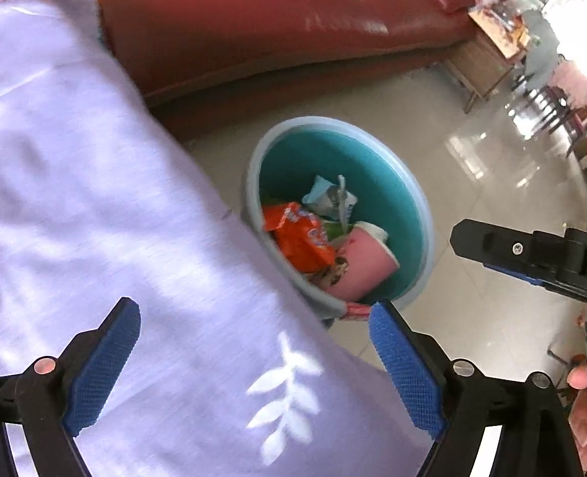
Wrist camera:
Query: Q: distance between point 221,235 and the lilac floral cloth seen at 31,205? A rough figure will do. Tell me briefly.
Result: They're about 122 mm apart.
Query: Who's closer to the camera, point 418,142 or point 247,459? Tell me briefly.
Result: Looks like point 247,459.
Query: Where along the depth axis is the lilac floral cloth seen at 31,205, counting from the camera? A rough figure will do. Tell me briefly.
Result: 139 mm from the camera.
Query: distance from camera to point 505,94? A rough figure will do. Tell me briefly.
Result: I'd say 2275 mm.
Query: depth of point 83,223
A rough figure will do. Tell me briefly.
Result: Maybe 151 mm.
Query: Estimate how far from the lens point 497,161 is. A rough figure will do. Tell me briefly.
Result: Point 497,161 sits about 1523 mm away.
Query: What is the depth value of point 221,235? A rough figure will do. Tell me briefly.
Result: Roughly 184 mm from the viewpoint.
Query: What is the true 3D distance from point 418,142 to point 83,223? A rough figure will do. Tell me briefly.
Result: Looks like 1308 mm.
